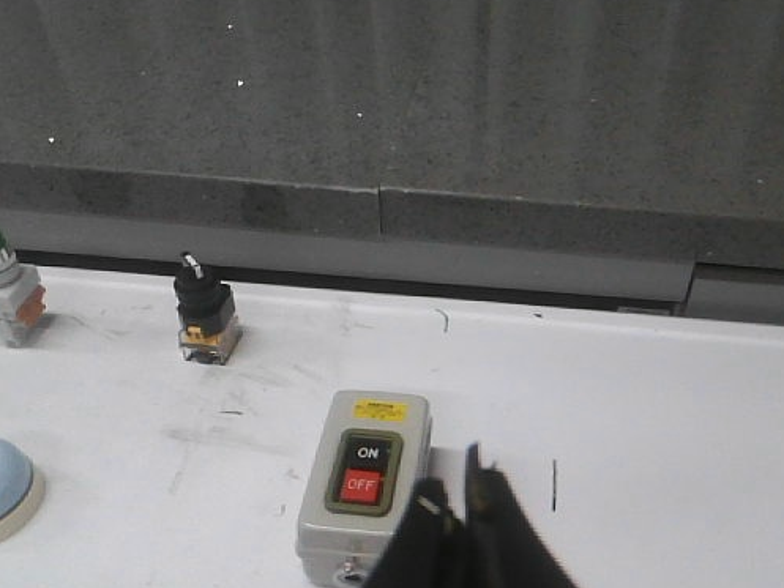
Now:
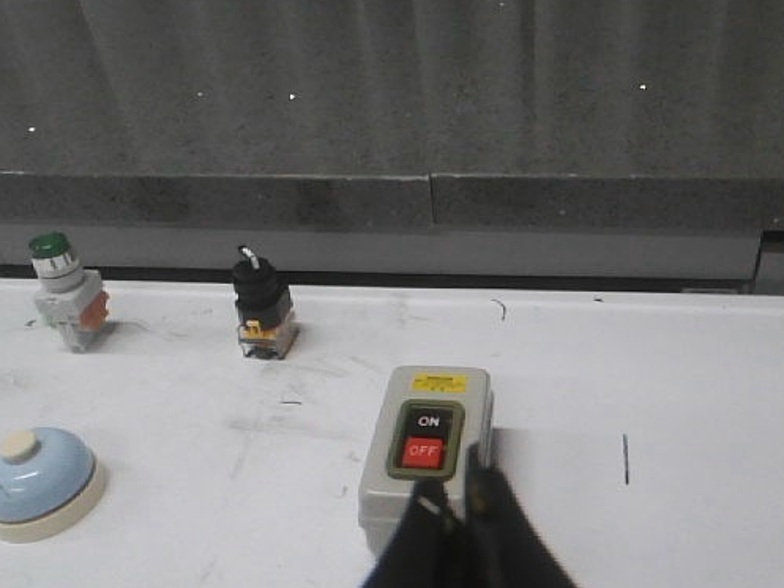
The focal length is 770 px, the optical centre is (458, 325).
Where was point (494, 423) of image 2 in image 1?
[432, 445]
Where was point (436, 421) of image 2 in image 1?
[374, 453]
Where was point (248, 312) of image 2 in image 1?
[190, 319]
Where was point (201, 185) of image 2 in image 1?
[143, 182]
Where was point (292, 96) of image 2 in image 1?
[240, 83]
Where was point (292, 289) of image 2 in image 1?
[235, 290]
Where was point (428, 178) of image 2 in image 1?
[377, 191]
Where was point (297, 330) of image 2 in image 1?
[239, 333]
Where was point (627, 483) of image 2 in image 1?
[554, 509]
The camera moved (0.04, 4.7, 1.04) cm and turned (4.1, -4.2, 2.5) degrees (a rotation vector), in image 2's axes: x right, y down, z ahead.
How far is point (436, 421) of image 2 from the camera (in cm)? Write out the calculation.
Same point in image 1: (374, 453)
Lens distortion: small
Without the rotation = (374, 453) rotated by (-4.1, 4.2, -2.5) degrees = (437, 512)
Shift in y = 512 - 421 = 91 px
Pixels from centre = 512 - 325 = 187 px
Depth = (focal length * move down - pixels from centre * move ahead) / shift = (770 * 4.7 - 187 * 1.04) / 91 = (3619 - 194.48) / 91 = 3424.52 / 91 = 37.6 cm
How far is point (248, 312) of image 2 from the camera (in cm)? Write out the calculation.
Same point in image 1: (190, 319)
Lens distortion: small
Without the rotation = (190, 319) rotated by (-4.1, 4.2, -2.5) degrees = (252, 384)
Shift in y = 384 - 312 = 72 px
Pixels from centre = 384 - 325 = 59 px
Depth = (focal length * move down - pixels from centre * move ahead) / shift = (770 * 4.7 - 59 * 1.04) / 72 = (3619 - 61.36) / 72 = 3557.64 / 72 = 49.4 cm
